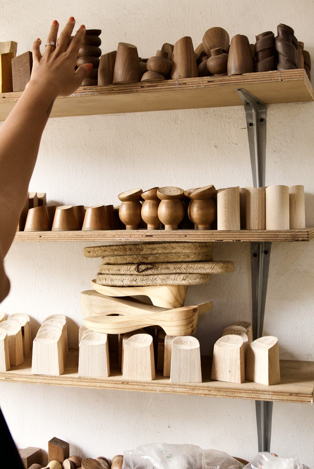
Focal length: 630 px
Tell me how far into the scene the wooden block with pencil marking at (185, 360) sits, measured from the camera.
roughly 117.4 centimetres
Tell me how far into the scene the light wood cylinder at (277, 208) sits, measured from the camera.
roughly 113.7 centimetres
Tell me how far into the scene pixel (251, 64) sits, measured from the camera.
roughly 113.5 centimetres
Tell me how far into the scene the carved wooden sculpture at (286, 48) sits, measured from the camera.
roughly 111.0 centimetres
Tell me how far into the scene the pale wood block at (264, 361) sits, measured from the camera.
roughly 116.1 centimetres
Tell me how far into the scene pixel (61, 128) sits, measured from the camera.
roughly 143.0 centimetres
